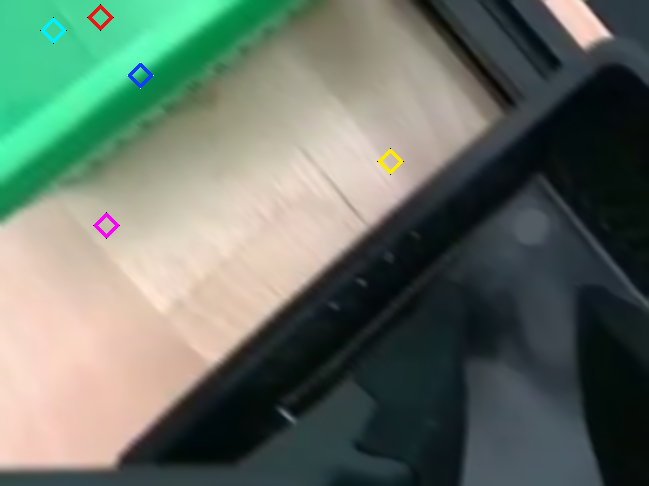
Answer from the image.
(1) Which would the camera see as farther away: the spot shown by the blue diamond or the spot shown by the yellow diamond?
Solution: The spot shown by the yellow diamond, I'd say.
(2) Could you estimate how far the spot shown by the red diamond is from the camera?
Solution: I'd estimate 0.179 metres.
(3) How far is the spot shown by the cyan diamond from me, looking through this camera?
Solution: Approximately 0.179 metres.
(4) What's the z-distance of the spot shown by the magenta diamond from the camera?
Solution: 0.175 metres from the camera.
